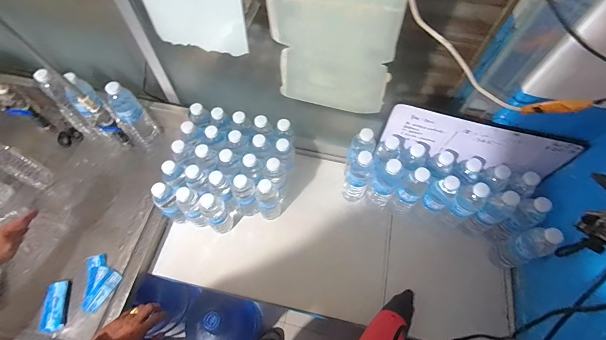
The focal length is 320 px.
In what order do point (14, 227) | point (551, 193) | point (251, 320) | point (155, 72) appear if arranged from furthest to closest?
point (251, 320) > point (155, 72) > point (551, 193) > point (14, 227)

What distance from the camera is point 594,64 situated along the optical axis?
483 mm

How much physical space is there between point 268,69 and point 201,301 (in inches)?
38.74

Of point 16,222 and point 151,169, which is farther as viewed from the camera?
point 151,169

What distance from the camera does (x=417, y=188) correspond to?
75.7 cm

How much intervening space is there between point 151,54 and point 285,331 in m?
1.317

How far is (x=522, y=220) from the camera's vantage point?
28.75 inches

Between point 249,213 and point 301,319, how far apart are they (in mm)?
913

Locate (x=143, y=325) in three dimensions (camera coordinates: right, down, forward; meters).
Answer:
(-0.346, 0.337, 0.686)

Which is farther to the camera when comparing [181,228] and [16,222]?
[181,228]

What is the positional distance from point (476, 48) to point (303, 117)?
1.569 feet

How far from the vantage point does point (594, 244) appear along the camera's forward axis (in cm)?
57.4

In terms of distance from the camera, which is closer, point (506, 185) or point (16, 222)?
point (16, 222)

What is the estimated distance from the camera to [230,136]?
0.794m

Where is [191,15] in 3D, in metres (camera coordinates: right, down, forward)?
(-0.224, -0.313, 0.639)

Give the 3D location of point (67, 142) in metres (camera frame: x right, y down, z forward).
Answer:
(-0.690, -0.080, 0.929)

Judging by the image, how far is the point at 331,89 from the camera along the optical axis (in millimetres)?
705

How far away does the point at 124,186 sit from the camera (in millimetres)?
858

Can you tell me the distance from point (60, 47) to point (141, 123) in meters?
0.346

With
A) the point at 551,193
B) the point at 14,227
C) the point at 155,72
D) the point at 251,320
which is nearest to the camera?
the point at 14,227

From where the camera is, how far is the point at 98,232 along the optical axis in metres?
0.805

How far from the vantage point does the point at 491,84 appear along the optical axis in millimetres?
592

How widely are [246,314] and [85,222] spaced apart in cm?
72.2
